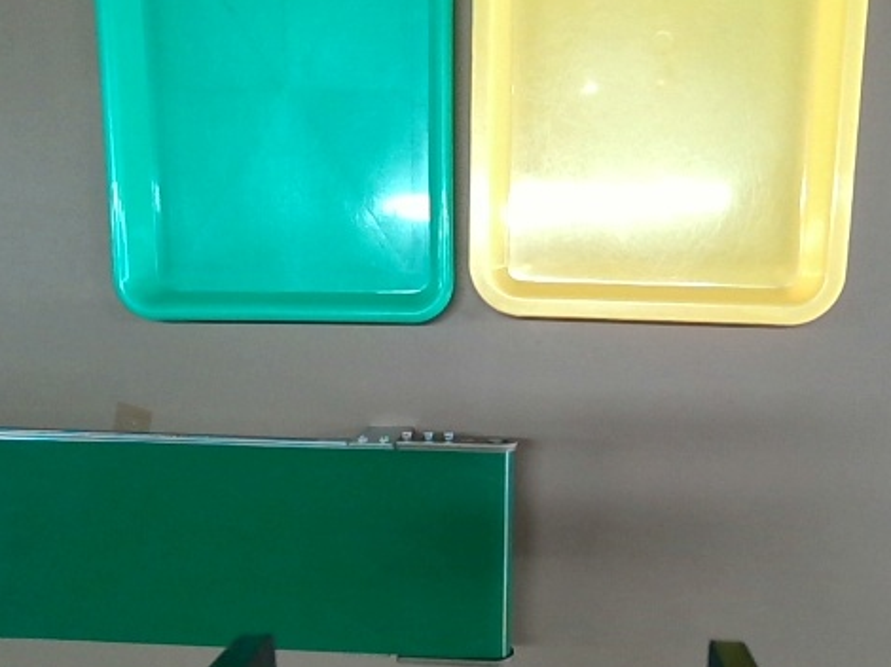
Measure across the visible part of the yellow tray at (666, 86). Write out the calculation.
Real size ≈ 26.4 cm
Edges: (473, 125), (856, 129)
Size in the image = √((856 − 473)² + (129 − 125)²) = 383 px
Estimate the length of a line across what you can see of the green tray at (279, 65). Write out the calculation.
Real size ≈ 25.2 cm
Edges: (105, 127), (452, 127)
Size in the image = 452 − 105 = 347 px
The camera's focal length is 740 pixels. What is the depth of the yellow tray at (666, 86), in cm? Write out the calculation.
Depth = focal length × real size / size in the image = 740 × 26.4 / 383 = 51.0 cm
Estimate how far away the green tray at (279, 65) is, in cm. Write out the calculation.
Depth = focal length × real size / size in the image = 740 × 25.2 / 347 = 53.7 cm
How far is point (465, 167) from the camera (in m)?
0.535
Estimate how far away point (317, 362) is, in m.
0.563
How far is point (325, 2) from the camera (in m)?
0.525
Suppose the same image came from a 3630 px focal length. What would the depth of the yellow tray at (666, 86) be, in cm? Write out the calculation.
Depth = focal length × real size / size in the image = 3630 × 26.4 / 383 = 250.2 cm
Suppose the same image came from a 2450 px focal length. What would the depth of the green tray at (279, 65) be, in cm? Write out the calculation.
Depth = focal length × real size / size in the image = 2450 × 25.2 / 347 = 177.9 cm
